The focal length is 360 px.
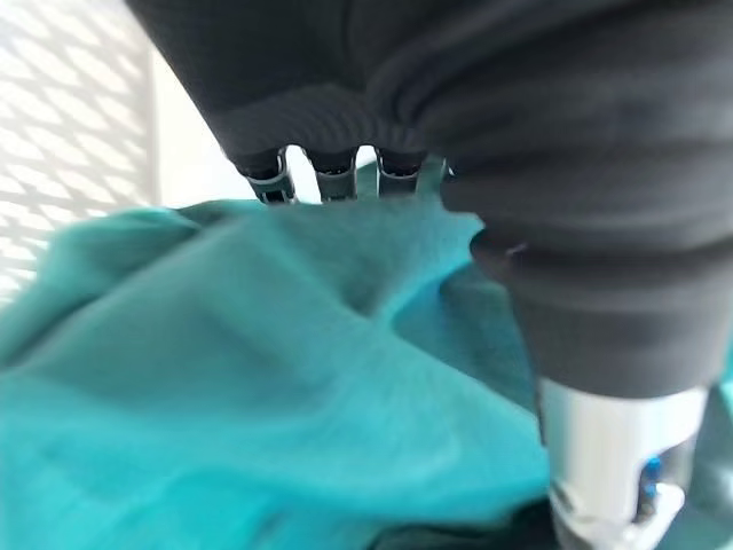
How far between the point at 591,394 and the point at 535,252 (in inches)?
1.05

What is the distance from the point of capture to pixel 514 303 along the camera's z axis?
0.066 meters

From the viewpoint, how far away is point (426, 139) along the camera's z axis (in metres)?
0.077

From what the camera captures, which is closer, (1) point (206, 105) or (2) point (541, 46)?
(2) point (541, 46)

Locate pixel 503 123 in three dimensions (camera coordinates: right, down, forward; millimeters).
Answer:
(19, -25, 53)

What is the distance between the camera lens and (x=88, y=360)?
8.4 centimetres

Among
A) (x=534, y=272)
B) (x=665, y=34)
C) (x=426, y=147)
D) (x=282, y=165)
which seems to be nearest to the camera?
(x=665, y=34)

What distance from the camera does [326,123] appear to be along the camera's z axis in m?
0.087

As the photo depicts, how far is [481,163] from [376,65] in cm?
2.5

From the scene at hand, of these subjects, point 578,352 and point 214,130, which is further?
point 214,130

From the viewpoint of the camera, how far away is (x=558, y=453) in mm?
72

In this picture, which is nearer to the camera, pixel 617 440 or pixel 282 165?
pixel 617 440

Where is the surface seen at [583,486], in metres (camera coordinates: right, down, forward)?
(0.041, 0.038, 0.071)

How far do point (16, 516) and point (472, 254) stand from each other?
0.373 feet

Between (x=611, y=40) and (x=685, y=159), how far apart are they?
0.017 metres

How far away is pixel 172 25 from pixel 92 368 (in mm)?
74

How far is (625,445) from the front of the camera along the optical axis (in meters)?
0.061

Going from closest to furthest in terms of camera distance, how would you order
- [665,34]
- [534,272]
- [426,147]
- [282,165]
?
[665,34]
[534,272]
[426,147]
[282,165]

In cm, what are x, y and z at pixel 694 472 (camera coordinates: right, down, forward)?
(13.7, 7.6, 15.2)

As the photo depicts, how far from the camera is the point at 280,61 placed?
68 mm

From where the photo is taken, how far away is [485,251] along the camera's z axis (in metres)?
0.067

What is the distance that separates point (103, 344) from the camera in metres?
0.088

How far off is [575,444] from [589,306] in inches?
1.11
